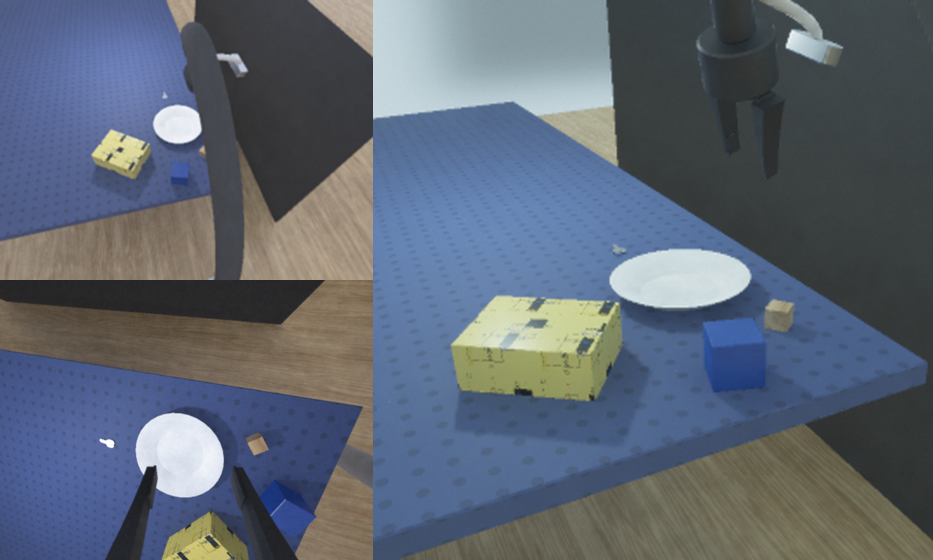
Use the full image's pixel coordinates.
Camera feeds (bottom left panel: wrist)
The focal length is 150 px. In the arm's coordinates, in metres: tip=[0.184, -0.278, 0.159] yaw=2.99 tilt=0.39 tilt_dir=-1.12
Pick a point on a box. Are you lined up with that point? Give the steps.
Box: pixel (205, 541)
Spot straight below the gripper: (207, 427)
Error right in the picture ~ 0.010 m
Error up in the picture ~ -0.230 m
Picture right, in the arm's axes = (cos(yaw), sin(yaw)) = (cos(2.99), sin(2.99)) = (-0.989, 0.151)
Picture up, in the arm's axes = (-sin(yaw), cos(yaw)) = (-0.151, -0.989)
Move = error right * picture right + error up * picture up = 0.010 * (-0.989, 0.151) + (-0.230) * (-0.151, -0.989) = (0.025, 0.229) m
Target = tip + move = (0.184, -0.278) + (0.025, 0.229) = (0.209, -0.049) m
Distance to move = sqrt(0.025**2 + 0.229**2) = 0.230 m
Lined up (within 0.02 m)? 0.230 >= 0.02, so no
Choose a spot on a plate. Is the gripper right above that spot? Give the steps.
Plate: pixel (180, 454)
Spot straight below the gripper: (207, 427)
Error right in the picture ~ -0.057 m
Error up in the picture ~ -0.073 m
Picture right, in the arm's axes = (cos(yaw), sin(yaw)) = (cos(2.99), sin(2.99)) = (-0.989, 0.151)
Picture up, in the arm's axes = (-sin(yaw), cos(yaw)) = (-0.151, -0.989)
Move = error right * picture right + error up * picture up = -0.057 * (-0.989, 0.151) + (-0.073) * (-0.151, -0.989) = (0.067, 0.064) m
Target = tip + move = (0.184, -0.278) + (0.067, 0.064) = (0.251, -0.214) m
Distance to move = sqrt(0.067**2 + 0.064**2) = 0.093 m
Lined up (within 0.02 m)? 0.093 >= 0.02, so no
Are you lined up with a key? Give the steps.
Key: pixel (108, 443)
Spot straight below the gripper: (207, 427)
Error right in the picture ~ -0.238 m
Error up in the picture ~ -0.065 m
Picture right, in the arm's axes = (cos(yaw), sin(yaw)) = (cos(2.99), sin(2.99)) = (-0.989, 0.151)
Picture up, in the arm's axes = (-sin(yaw), cos(yaw)) = (-0.151, -0.989)
Move = error right * picture right + error up * picture up = -0.238 * (-0.989, 0.151) + (-0.065) * (-0.151, -0.989) = (0.245, 0.028) m
Target = tip + move = (0.184, -0.278) + (0.245, 0.028) = (0.429, -0.250) m
Distance to move = sqrt(0.245**2 + 0.028**2) = 0.247 m
Lined up (within 0.02 m)? 0.247 >= 0.02, so no
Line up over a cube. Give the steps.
Cube: pixel (287, 508)
Spot straight below the gripper: (207, 427)
Error right in the picture ~ 0.140 m
Error up in the picture ~ -0.122 m
Picture right, in the arm's axes = (cos(yaw), sin(yaw)) = (cos(2.99), sin(2.99)) = (-0.989, 0.151)
Picture up, in the arm's axes = (-sin(yaw), cos(yaw)) = (-0.151, -0.989)
Move = error right * picture right + error up * picture up = 0.140 * (-0.989, 0.151) + (-0.122) * (-0.151, -0.989) = (-0.120, 0.142) m
Target = tip + move = (0.184, -0.278) + (-0.120, 0.142) = (0.064, -0.136) m
Distance to move = sqrt((-0.120)**2 + 0.142**2) = 0.186 m
Lined up before moving (within 0.02 m)? 0.186 >= 0.02, so no
